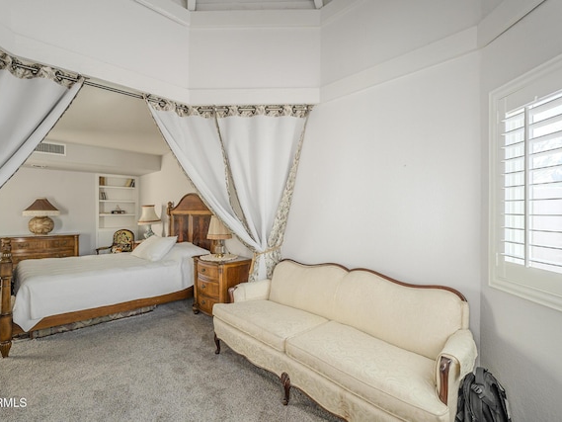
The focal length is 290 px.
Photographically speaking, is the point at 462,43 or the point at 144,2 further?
the point at 144,2

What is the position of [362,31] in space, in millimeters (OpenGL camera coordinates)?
(706, 1557, -2535)

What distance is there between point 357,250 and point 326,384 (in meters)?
1.14

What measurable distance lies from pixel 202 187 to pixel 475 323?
2384mm

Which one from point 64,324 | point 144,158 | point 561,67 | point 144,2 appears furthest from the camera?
point 144,158

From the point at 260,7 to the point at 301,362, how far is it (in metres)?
3.10

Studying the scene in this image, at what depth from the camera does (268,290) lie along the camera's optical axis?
2.91m

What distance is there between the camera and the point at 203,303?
347cm

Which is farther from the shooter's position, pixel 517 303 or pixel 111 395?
pixel 111 395

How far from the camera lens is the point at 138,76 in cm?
238

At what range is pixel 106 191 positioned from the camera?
6164 mm

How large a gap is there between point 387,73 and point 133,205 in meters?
5.94

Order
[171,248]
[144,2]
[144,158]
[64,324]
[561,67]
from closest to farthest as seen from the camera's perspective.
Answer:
[561,67] → [144,2] → [64,324] → [171,248] → [144,158]

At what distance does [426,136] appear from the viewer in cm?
214

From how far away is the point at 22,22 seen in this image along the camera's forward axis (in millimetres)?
1847

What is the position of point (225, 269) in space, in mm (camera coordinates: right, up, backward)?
(-628, -657, -3246)

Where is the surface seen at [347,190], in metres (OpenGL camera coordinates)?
(0.59, 0.19, -2.64)

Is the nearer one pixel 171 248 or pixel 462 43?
pixel 462 43

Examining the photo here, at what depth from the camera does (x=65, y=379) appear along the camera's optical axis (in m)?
2.18

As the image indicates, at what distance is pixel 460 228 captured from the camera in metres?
1.98

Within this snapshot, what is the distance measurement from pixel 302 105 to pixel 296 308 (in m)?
1.94

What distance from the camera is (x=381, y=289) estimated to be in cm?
214

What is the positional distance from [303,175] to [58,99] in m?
2.13
